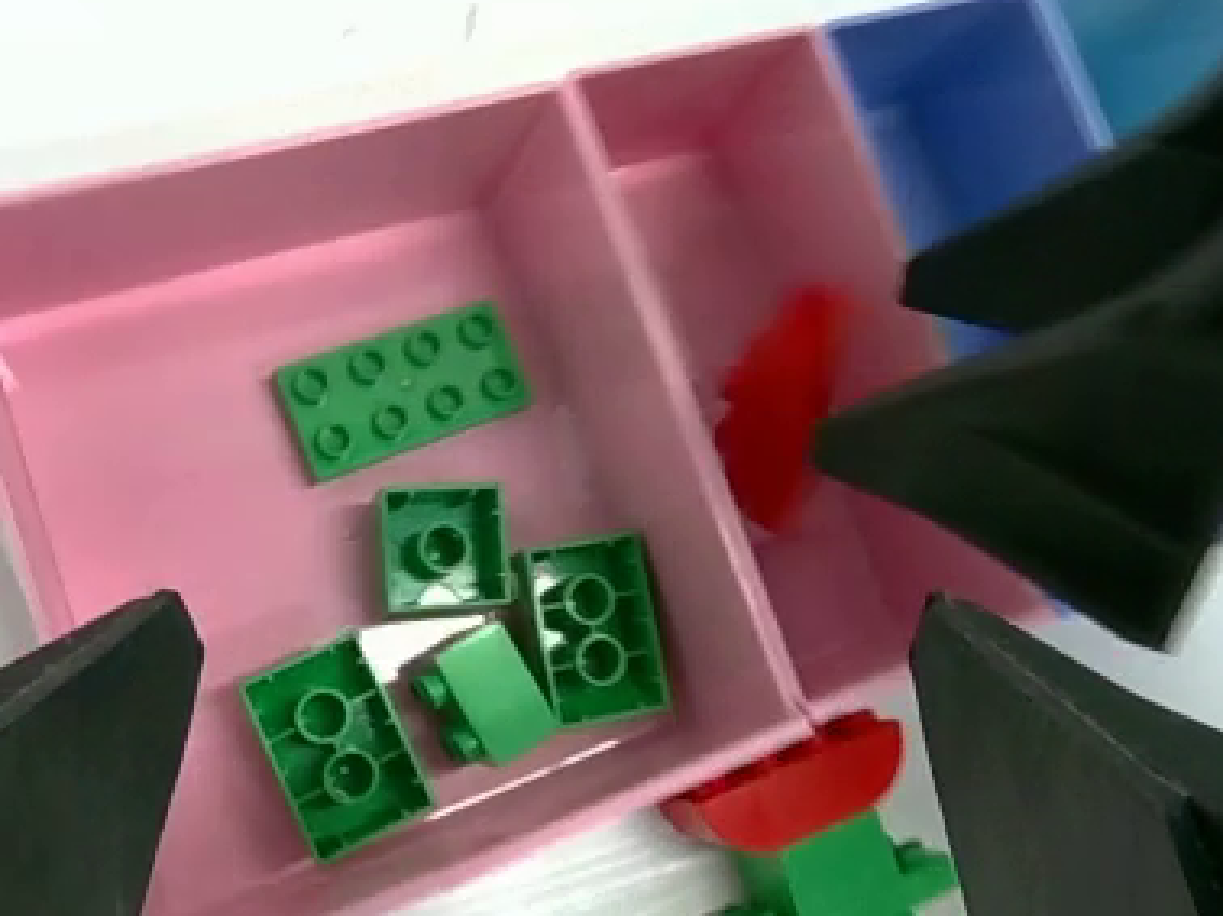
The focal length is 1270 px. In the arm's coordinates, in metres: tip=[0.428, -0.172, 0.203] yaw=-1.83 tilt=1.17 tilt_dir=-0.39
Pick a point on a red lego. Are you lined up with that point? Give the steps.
Red lego: at (829, 778)
Spot straight below the gripper: (364, 734)
Offset right in the image ≈ 0.122 m
Offset up in the image ≈ -0.011 m
Image right, in the arm's axes = (cos(yaw), sin(yaw)) = (cos(-1.83), sin(-1.83)) = (-0.256, -0.967)
Image up, in the arm's axes = (-sin(yaw), cos(yaw)) = (0.967, -0.256)
Move = offset right * image right + offset up * image up = 0.122 * (-0.256, -0.967) + (-0.011) * (0.967, -0.256) = (-0.042, -0.115) m
Target = tip + move = (0.428, -0.172) + (-0.042, -0.115) = (0.386, -0.287) m
Length of the move = sqrt((-0.042)^2 + (-0.115)^2) = 0.122 m
Lined up (within 0.02 m)? 0.122 >= 0.02, so no
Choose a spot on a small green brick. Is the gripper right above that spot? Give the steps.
Small green brick: at (347, 768)
Spot straight below the gripper: (364, 734)
Offset right in the image ≈ -0.003 m
Offset up in the image ≈ -0.008 m
Image right, in the arm's axes = (cos(yaw), sin(yaw)) = (cos(-1.83), sin(-1.83)) = (-0.256, -0.967)
Image up, in the arm's axes = (-sin(yaw), cos(yaw)) = (0.967, -0.256)
Move = offset right * image right + offset up * image up = -0.003 * (-0.256, -0.967) + (-0.008) * (0.967, -0.256) = (-0.007, 0.005) m
Target = tip + move = (0.428, -0.172) + (-0.007, 0.005) = (0.421, -0.167) m
Length of the move = sqrt((-0.007)^2 + 0.005^2) = 0.009 m
Lined up (within 0.02 m)? 0.009 < 0.02, so yes
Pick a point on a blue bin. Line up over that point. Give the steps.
Blue bin: at (965, 82)
Spot straight below the gripper: (364, 734)
Offset right in the image ≈ 0.172 m
Offset up in the image ≈ 0.197 m
Image right, in the arm's axes = (cos(yaw), sin(yaw)) = (cos(-1.83), sin(-1.83)) = (-0.256, -0.967)
Image up, in the arm's axes = (-sin(yaw), cos(yaw)) = (0.967, -0.256)
Move = offset right * image right + offset up * image up = 0.172 * (-0.256, -0.967) + 0.197 * (0.967, -0.256) = (0.146, -0.217) m
Target = tip + move = (0.428, -0.172) + (0.146, -0.217) = (0.574, -0.389) m
Length of the move = sqrt(0.146^2 + (-0.217)^2) = 0.262 m
Lined up before the move (within 0.02 m)? 0.262 >= 0.02, so no
